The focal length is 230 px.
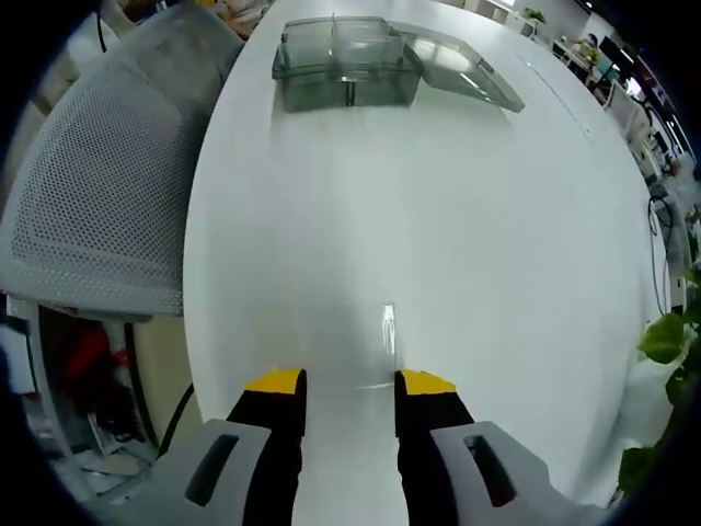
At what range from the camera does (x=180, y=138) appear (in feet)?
0.527

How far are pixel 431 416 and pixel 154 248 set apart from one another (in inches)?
7.34

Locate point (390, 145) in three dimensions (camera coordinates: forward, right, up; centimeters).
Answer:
(15.4, 2.9, 9.1)

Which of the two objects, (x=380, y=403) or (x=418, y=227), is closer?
(x=380, y=403)

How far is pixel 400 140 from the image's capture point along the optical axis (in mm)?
155

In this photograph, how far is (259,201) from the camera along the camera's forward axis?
143 mm

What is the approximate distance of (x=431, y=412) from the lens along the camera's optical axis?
6.3cm

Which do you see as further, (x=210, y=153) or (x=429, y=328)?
(x=210, y=153)

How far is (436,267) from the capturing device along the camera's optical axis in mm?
134

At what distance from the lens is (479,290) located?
131mm

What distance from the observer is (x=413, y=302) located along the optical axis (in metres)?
0.129

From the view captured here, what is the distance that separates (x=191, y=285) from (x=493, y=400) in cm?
21.8

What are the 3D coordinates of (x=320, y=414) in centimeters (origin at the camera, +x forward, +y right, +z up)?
(11.5, -1.8, -8.5)

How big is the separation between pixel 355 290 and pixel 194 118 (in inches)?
10.61

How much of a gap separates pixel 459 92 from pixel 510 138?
7.5cm

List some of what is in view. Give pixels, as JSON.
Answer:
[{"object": "box", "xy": [345, 60]}, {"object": "mesh office chair", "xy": [99, 186]}]

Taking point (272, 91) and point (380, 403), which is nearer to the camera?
point (380, 403)

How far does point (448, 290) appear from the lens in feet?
0.430
